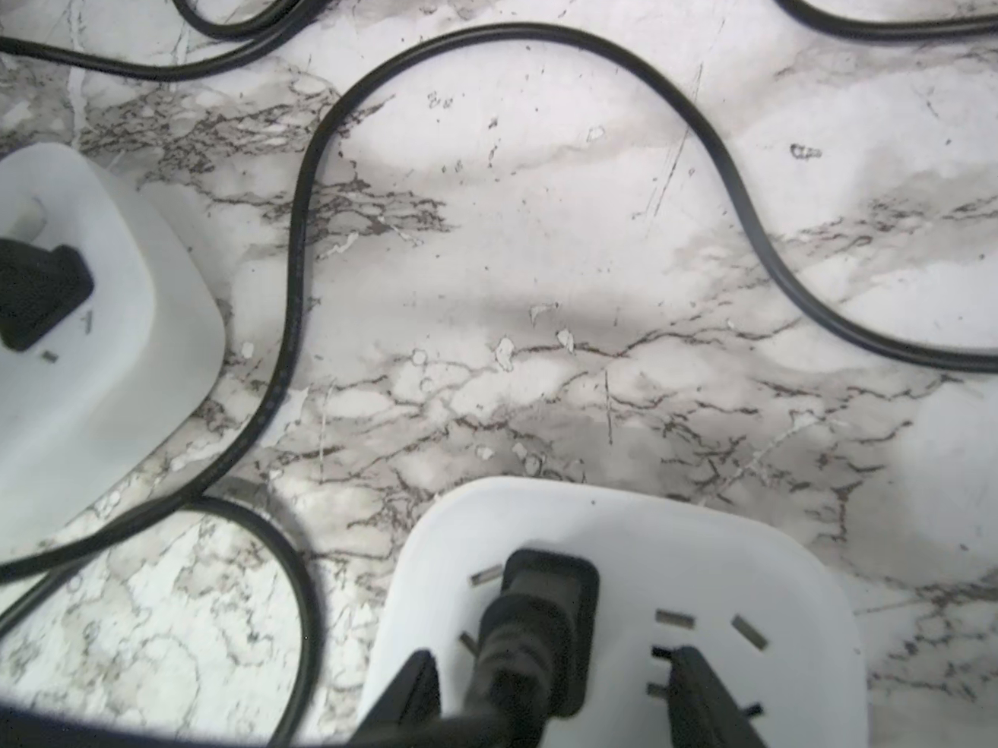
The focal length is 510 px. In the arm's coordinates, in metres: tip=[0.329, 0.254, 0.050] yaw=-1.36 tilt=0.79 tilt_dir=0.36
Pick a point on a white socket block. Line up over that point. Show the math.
White socket block: at (71, 411)
Where the gripper would land: (560, 685)
Error right in the picture: about -0.133 m
Error up in the picture: about 0.056 m
Picture right, in the arm's axes = (cos(yaw), sin(yaw)) = (cos(-1.36), sin(-1.36)) = (0.209, -0.978)
Picture up, in the arm's axes = (-sin(yaw), cos(yaw)) = (0.978, 0.209)
Move = error right * picture right + error up * picture up = -0.133 * (0.209, -0.978) + 0.056 * (0.978, 0.209) = (0.027, 0.142) m
New position = tip + move = (0.329, 0.254) + (0.027, 0.142) = (0.356, 0.396) m
Length of the move = sqrt(0.027^2 + 0.142^2) = 0.145 m
Lined up already (within 0.02 m)? 0.145 >= 0.02, so no
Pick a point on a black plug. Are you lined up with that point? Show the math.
Black plug: at (15, 284)
Where the gripper would land: (560, 685)
Error right in the picture: about -0.142 m
Error up in the picture: about 0.085 m
Picture right, in the arm's axes = (cos(yaw), sin(yaw)) = (cos(-1.36), sin(-1.36)) = (0.209, -0.978)
Picture up, in the arm's axes = (-sin(yaw), cos(yaw)) = (0.978, 0.209)
Move = error right * picture right + error up * picture up = -0.142 * (0.209, -0.978) + 0.085 * (0.978, 0.209) = (0.053, 0.157) m
New position = tip + move = (0.329, 0.254) + (0.053, 0.157) = (0.382, 0.411) m
Length of the move = sqrt(0.053^2 + 0.157^2) = 0.166 m
Lined up (within 0.02 m)? 0.166 >= 0.02, so no
